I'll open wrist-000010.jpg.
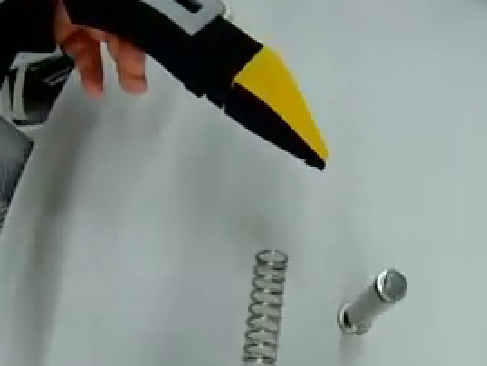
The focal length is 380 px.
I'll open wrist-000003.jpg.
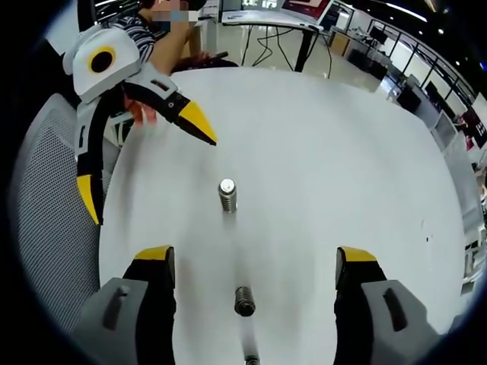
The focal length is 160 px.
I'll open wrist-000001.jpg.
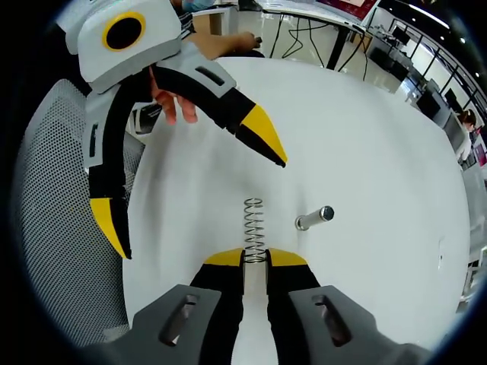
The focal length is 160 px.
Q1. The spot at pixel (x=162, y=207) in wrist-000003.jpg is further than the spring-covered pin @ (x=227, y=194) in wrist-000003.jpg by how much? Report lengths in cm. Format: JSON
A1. {"result_cm": 4.3}

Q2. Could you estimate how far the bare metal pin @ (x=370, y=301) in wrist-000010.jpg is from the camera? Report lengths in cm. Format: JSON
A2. {"result_cm": 12.5}

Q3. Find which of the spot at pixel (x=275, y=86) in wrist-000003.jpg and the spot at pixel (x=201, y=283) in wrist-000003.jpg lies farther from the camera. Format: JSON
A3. {"result": "spot at pixel (x=275, y=86) in wrist-000003.jpg"}

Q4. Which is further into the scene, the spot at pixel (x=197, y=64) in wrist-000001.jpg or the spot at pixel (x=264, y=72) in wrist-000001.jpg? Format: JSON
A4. {"result": "spot at pixel (x=264, y=72) in wrist-000001.jpg"}

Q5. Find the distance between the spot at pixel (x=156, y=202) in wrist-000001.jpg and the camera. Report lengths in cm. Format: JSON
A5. {"result_cm": 16.6}

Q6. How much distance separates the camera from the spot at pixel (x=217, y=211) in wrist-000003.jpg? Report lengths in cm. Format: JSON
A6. {"result_cm": 17.7}

